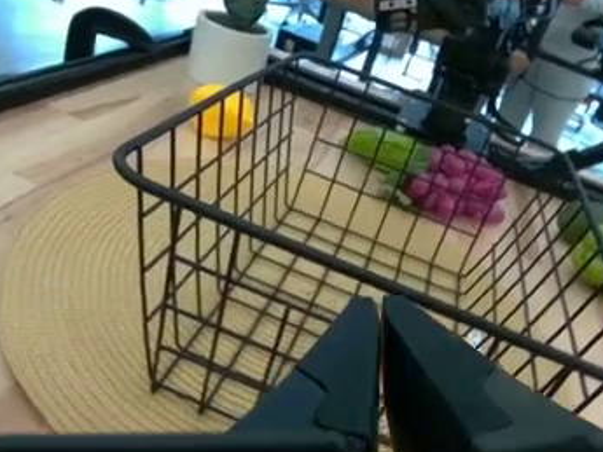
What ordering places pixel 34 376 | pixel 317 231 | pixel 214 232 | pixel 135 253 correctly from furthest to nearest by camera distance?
pixel 317 231 → pixel 214 232 → pixel 135 253 → pixel 34 376

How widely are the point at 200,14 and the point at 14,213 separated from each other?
15.12 inches

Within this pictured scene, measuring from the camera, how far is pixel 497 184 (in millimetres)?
555

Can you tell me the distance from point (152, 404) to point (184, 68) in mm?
523

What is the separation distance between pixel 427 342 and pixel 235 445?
5.2 centimetres

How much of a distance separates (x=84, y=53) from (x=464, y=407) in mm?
719

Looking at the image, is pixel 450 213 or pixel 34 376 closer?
pixel 34 376

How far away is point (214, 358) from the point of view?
1.038 ft

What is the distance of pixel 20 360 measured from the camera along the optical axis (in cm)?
28.3

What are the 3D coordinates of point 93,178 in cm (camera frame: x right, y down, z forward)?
(-15.8, -3.6, 43.8)

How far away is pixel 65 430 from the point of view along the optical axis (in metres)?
0.26

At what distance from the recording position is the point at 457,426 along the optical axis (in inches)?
2.40

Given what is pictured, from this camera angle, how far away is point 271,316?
1.182 ft

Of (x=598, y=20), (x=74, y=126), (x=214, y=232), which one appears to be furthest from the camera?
(x=598, y=20)

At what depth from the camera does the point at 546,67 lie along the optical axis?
1884 mm

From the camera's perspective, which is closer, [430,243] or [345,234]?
[345,234]

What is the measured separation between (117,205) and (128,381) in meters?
0.17

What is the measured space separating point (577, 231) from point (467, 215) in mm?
122

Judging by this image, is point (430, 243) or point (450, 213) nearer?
point (430, 243)

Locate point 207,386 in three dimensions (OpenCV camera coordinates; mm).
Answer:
(-48, 82, 292)

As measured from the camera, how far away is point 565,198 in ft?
2.35

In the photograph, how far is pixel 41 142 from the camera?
464 millimetres

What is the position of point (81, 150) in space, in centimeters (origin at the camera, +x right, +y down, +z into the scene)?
(-18.1, -6.2, 47.2)
